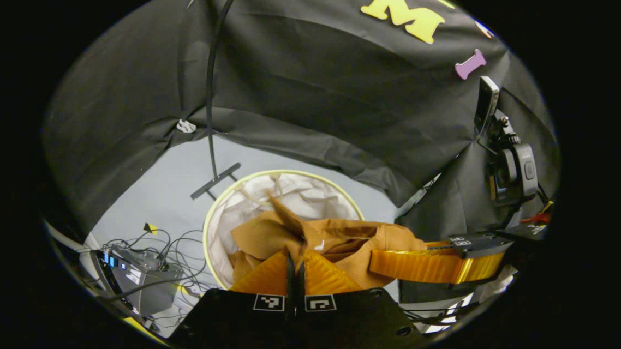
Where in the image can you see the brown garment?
[326,235]

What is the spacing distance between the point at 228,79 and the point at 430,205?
1.24m

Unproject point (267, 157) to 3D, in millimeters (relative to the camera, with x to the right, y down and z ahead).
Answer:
(-245, -108, 990)

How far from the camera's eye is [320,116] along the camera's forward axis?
781 millimetres

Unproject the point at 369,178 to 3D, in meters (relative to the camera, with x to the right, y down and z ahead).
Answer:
(0.365, 0.029, 1.048)

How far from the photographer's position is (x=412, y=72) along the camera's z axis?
0.50m

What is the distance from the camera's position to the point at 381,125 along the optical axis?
29.63 inches

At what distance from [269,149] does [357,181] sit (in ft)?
1.91

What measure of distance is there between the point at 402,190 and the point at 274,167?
0.82 m

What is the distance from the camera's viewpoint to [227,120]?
0.88 meters

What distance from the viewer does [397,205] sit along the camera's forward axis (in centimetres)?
109.0

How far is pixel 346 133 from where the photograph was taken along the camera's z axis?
83.7 centimetres

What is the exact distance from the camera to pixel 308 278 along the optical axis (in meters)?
0.10

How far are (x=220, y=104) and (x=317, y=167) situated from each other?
2.256 ft

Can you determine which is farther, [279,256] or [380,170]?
[380,170]

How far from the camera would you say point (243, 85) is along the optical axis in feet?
2.20

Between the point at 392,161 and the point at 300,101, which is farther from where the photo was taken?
the point at 392,161

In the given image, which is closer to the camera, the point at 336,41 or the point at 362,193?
the point at 336,41
